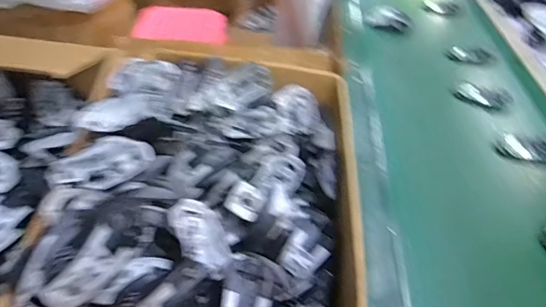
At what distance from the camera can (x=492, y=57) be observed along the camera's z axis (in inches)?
36.51

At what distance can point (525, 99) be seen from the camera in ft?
2.656

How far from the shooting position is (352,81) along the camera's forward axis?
83.6 centimetres

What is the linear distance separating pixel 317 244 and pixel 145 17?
48.81 inches

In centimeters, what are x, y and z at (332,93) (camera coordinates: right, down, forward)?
(11.5, -11.4, 74.2)

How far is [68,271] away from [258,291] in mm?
194

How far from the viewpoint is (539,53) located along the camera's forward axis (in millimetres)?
967

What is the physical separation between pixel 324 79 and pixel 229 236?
359mm

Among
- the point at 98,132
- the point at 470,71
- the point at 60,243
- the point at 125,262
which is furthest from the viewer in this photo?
the point at 470,71

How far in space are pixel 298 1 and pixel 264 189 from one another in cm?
83.0

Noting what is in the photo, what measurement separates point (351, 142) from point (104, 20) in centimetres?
132.8

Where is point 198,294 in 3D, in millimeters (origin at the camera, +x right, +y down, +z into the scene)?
(-81, 157, 452)

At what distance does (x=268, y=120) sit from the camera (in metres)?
0.707

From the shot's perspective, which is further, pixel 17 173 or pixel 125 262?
pixel 17 173

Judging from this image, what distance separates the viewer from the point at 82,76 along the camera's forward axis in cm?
80.9

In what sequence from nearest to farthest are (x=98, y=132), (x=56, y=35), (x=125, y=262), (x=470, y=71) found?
(x=125, y=262), (x=98, y=132), (x=470, y=71), (x=56, y=35)

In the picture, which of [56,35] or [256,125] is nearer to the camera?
[256,125]

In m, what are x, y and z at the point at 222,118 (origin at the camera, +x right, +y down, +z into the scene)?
(-0.090, -0.065, 0.737)

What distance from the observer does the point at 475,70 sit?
87.3 centimetres

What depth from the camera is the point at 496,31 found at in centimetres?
105.4

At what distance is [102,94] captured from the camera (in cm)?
67.8

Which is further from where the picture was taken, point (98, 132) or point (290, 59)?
point (290, 59)

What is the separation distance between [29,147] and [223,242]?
1.256 feet
